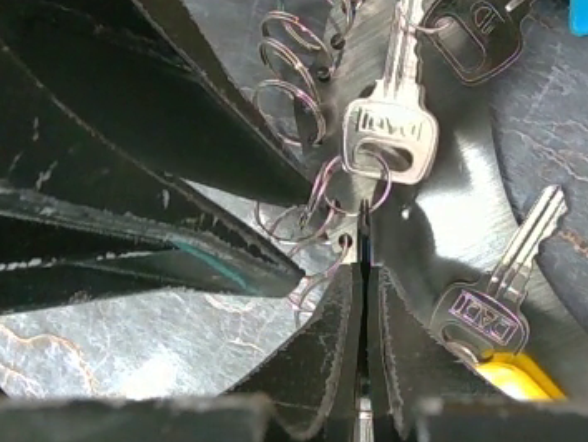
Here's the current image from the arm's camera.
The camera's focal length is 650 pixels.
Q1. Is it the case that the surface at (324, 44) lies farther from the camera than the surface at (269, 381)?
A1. yes

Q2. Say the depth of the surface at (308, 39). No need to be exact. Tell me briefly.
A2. About 180 millimetres.

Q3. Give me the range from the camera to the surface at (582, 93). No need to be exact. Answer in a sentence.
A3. That's 152 millimetres.

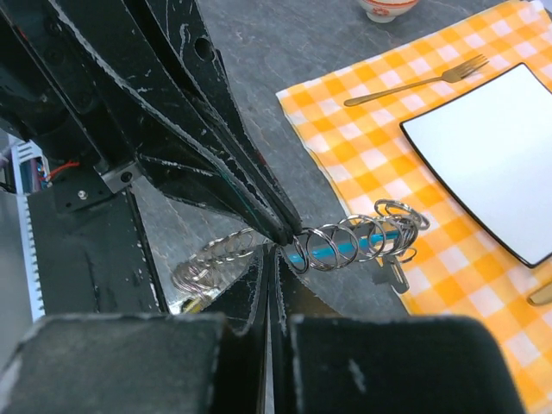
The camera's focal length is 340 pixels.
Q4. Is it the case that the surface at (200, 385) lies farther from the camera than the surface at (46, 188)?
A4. no

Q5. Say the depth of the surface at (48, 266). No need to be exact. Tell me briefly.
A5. About 377 millimetres.

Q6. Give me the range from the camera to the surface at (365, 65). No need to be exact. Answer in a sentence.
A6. That's 491 millimetres.

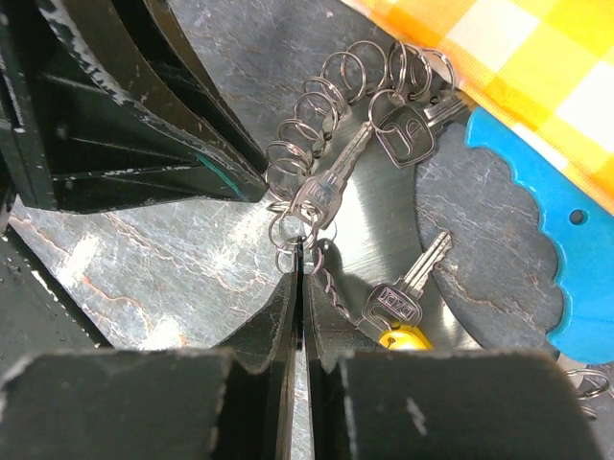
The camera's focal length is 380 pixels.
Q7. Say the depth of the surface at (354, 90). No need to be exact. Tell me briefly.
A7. About 172 millimetres.

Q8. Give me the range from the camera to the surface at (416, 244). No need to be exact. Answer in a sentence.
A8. That's 168 millimetres.

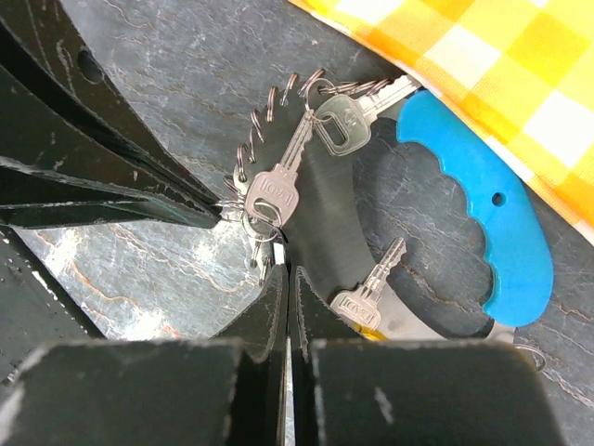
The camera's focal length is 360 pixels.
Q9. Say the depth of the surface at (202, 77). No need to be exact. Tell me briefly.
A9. About 203 millimetres.

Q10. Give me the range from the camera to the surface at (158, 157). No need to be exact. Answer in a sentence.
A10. That's 127 millimetres.

